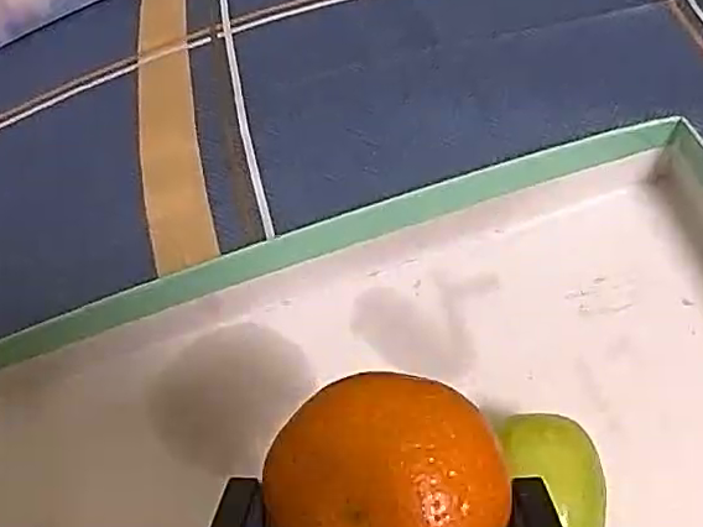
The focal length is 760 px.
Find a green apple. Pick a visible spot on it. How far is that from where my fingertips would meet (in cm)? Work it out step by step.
Where the fingertips would meet: at (383, 512), depth ≈ 12.9 cm
Green apple: at (542, 445), depth ≈ 18.9 cm
Ahead = object depth − fingertip depth = 18.9 − 12.9 = 6.0 cm
Right of the fingertips ≈ 4.1 cm
Down from the fingertips ≈ 0.0 cm
Straight-line distance = √(ahead² + right² + down²) = √(6.0² + 4.1² + 0.0²) = 7.3 cm
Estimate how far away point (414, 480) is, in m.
0.104
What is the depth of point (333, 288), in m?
0.264
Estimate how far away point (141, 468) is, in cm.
24.7
